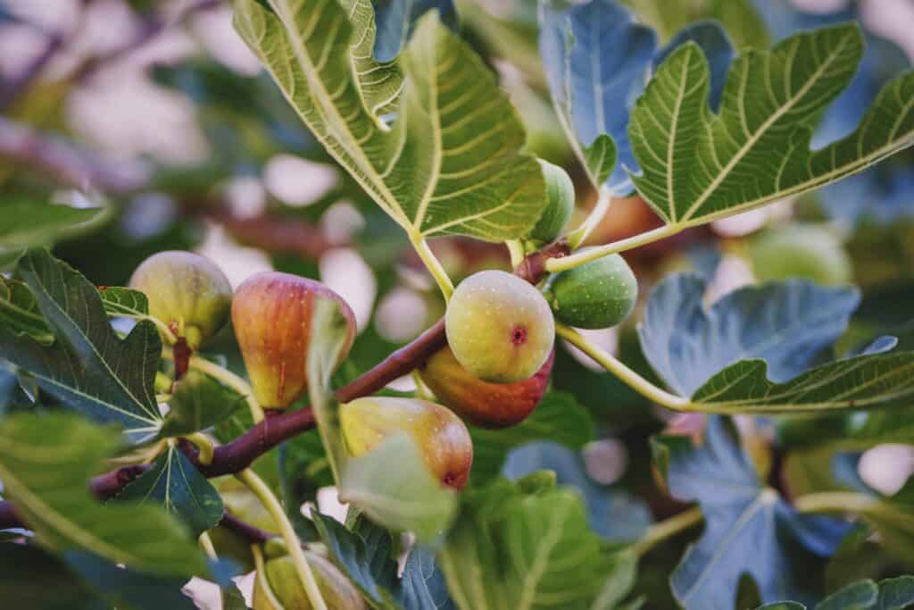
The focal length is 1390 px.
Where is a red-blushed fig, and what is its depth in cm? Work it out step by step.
Location: (280, 332)
Edge pixels: (273, 407), (286, 273)
Apparent size = √((286 − 273)² + (407 − 273)²) = 135 px
True size ≈ 5.1 cm
Depth = focal length × true size ÷ apparent size = 1390 × 5.1 ÷ 135 = 52.5 cm
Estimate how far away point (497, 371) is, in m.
0.490
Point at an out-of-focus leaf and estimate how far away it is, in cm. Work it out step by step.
Location: (740, 328)
Edge pixels: (642, 338), (850, 314)
Apparent size = √((850 − 642)² + (338 − 314)²) = 209 px
True size ≈ 10.1 cm
Depth = focal length × true size ÷ apparent size = 1390 × 10.1 ÷ 209 = 67.2 cm
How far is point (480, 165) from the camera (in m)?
0.472
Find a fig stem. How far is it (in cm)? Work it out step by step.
Location: (611, 249)
Edge pixels: (545, 269), (685, 225)
Apparent size = √((685 − 545)² + (269 − 225)²) = 147 px
True size ≈ 5.4 cm
Depth = focal length × true size ÷ apparent size = 1390 × 5.4 ÷ 147 = 51.1 cm
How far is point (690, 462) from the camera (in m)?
0.710
